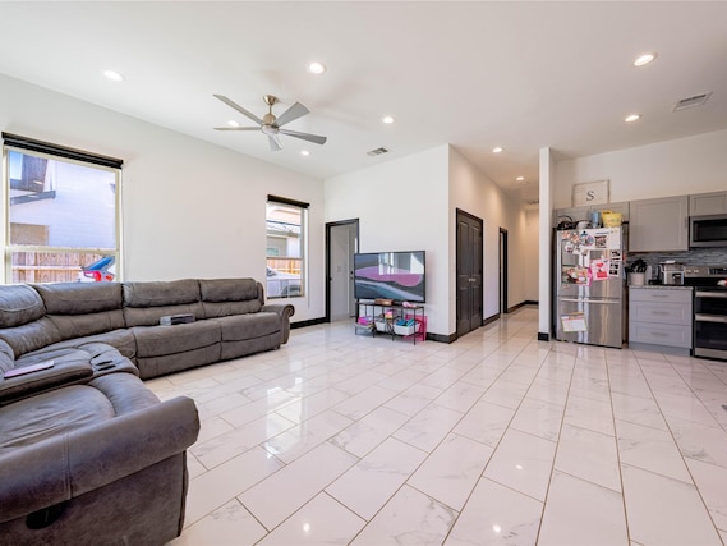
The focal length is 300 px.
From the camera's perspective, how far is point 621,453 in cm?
174

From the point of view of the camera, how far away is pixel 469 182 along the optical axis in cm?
509

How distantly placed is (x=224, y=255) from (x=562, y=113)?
16.4 feet

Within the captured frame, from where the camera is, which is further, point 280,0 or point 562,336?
point 562,336

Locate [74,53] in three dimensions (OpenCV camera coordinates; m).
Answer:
(-2.52, -1.92, 2.74)

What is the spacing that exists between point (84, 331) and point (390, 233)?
4.02 m

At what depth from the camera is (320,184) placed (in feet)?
20.2

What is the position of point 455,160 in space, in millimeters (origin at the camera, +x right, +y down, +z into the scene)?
(1454, -1752, 4580)

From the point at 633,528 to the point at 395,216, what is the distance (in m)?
4.37

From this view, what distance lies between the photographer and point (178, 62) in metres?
2.77

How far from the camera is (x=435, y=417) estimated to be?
2235 millimetres

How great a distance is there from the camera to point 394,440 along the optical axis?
6.41 feet

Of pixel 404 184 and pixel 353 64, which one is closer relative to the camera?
pixel 353 64

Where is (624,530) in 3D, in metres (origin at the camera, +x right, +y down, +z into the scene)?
(1.14, 1.12, 1.24)

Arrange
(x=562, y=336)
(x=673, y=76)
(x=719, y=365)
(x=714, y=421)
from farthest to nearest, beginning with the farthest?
(x=562, y=336)
(x=719, y=365)
(x=673, y=76)
(x=714, y=421)

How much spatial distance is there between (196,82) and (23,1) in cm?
112

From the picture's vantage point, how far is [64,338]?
2.99m

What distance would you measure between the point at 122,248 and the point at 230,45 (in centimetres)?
281

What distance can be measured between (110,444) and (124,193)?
3.87 m

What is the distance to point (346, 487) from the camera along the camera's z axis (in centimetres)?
155

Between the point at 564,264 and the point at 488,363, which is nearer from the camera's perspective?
the point at 488,363

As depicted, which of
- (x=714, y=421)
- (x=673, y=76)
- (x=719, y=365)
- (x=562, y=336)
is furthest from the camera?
(x=562, y=336)

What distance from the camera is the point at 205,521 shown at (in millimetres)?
1380
